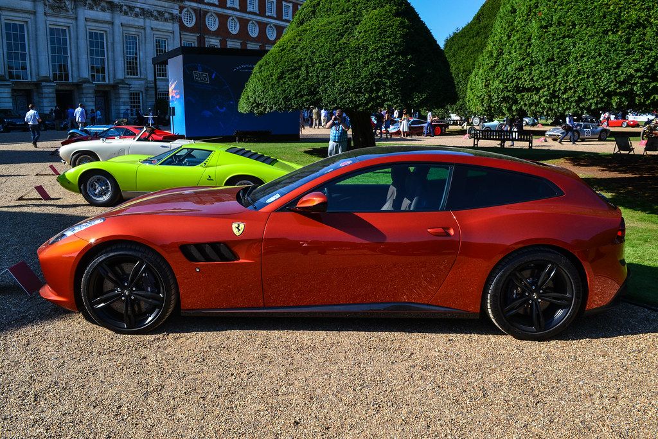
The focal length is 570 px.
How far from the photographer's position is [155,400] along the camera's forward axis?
3.49 meters

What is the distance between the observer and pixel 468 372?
12.9 ft

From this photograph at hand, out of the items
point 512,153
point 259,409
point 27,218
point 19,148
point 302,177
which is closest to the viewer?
point 259,409

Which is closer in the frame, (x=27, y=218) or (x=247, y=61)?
(x=27, y=218)

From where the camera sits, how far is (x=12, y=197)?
460 inches

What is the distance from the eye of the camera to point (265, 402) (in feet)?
11.5

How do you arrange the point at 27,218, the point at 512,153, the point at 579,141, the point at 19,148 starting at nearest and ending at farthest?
1. the point at 27,218
2. the point at 512,153
3. the point at 19,148
4. the point at 579,141

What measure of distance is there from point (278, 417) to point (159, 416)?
2.27 feet

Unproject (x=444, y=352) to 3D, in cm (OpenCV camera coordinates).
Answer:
(86, 99, 423)

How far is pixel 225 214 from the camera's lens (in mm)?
4477

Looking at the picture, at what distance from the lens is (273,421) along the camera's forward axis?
3.28 metres

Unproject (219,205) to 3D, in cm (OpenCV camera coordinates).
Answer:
(-90, -12, 470)

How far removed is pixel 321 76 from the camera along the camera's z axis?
16578 millimetres

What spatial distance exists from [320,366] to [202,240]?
131 centimetres

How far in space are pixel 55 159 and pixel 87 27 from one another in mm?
41102

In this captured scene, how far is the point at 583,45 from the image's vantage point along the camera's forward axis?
9992mm

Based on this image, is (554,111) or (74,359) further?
(554,111)

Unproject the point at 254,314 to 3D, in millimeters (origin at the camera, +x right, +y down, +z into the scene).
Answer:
(-581, 738, 4418)

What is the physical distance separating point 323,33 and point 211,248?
13.8 metres

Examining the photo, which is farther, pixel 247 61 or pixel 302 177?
pixel 247 61

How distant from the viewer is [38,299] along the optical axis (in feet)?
17.1

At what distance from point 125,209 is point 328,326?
1.95m

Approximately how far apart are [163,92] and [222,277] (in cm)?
6262
